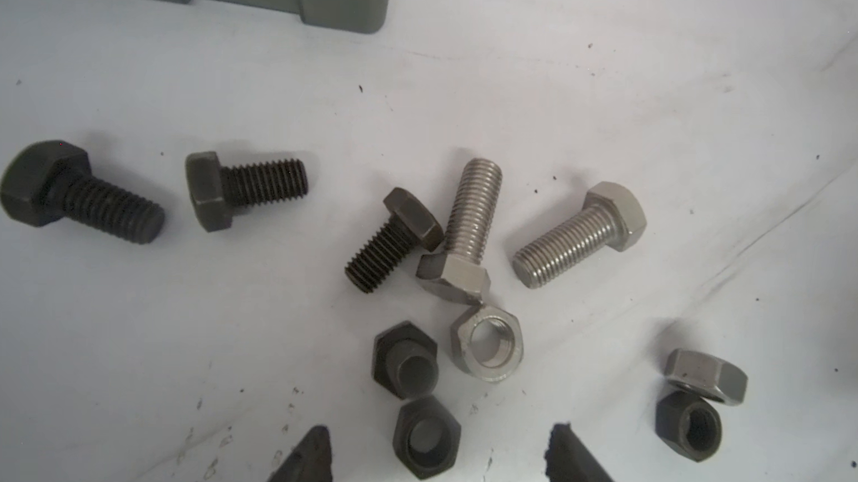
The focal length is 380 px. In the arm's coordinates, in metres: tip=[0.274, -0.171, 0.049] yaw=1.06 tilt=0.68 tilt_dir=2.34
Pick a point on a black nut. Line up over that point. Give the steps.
Black nut: at (426, 445)
Where the gripper would land: (417, 419)
Gap right in the picture ≈ 0.005 m
Gap up in the picture ≈ -0.011 m
Picture right, in the arm's axes = (cos(yaw), sin(yaw)) = (cos(1.06), sin(1.06)) = (0.489, 0.872)
Picture up, in the arm's axes = (-sin(yaw), cos(yaw)) = (-0.872, 0.489)
Move = gap right * picture right + gap up * picture up = 0.005 * (0.489, 0.872) + (-0.011) * (-0.872, 0.489) = (0.012, -0.001) m
New position = tip + move = (0.274, -0.171) + (0.012, -0.001) = (0.286, -0.172) m
Distance to move = sqrt(0.012^2 + (-0.001)^2) = 0.012 m
Already lined up (within 0.02 m)? 0.012 < 0.02, so yes
